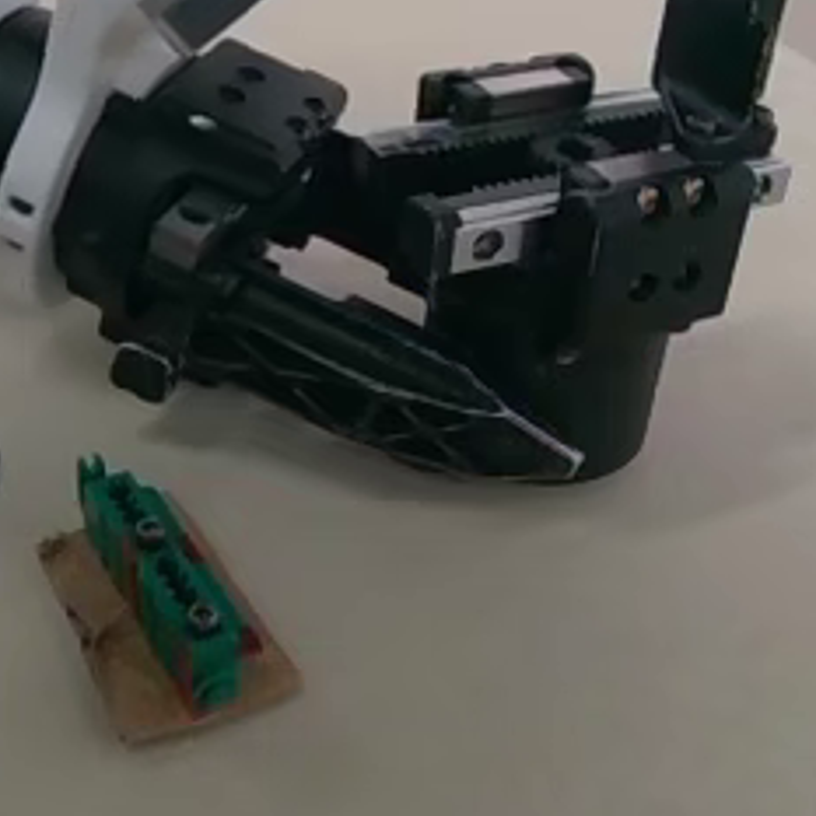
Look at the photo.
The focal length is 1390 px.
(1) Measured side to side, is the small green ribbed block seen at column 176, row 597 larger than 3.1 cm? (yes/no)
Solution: No
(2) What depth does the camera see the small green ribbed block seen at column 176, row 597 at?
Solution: Somewhere near 8.8 in.
